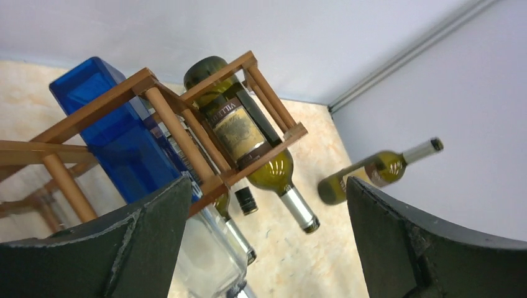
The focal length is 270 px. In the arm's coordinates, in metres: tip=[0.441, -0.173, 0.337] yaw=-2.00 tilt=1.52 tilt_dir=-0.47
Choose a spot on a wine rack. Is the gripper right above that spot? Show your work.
Wine rack: at (45, 150)
Spot straight below the gripper: (127, 278)
Offset right in the image ≈ -0.123 m
Offset up in the image ≈ 0.060 m
Image right, in the arm's axes = (cos(yaw), sin(yaw)) = (cos(-2.00), sin(-2.00)) = (-0.416, -0.909)
Image up, in the arm's axes = (-sin(yaw), cos(yaw)) = (0.909, -0.416)
Move = offset right × image right + offset up × image up = -0.123 × (-0.416, -0.909) + 0.060 × (0.909, -0.416) = (0.106, 0.087) m
New position = tip + move = (0.441, -0.173) + (0.106, 0.087) = (0.547, -0.086) m
Distance to move = √(0.106² + 0.087²) = 0.137 m
Lined up (within 0.02 m)? 0.137 ≥ 0.02, so no
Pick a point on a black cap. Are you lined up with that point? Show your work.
Black cap: at (244, 195)
Spot straight below the gripper: (127, 278)
Offset right in the image ≈ 0.146 m
Offset up in the image ≈ 0.147 m
Image right, in the arm's axes = (cos(yaw), sin(yaw)) = (cos(-2.00), sin(-2.00)) = (-0.416, -0.909)
Image up, in the arm's axes = (-sin(yaw), cos(yaw)) = (0.909, -0.416)
Move = offset right × image right + offset up × image up = 0.146 × (-0.416, -0.909) + 0.147 × (0.909, -0.416) = (0.073, -0.194) m
New position = tip + move = (0.441, -0.173) + (0.073, -0.194) = (0.514, -0.367) m
Distance to move = √(0.073² + (-0.194)²) = 0.207 m
Lined up (within 0.02 m)? 0.207 ≥ 0.02, so no
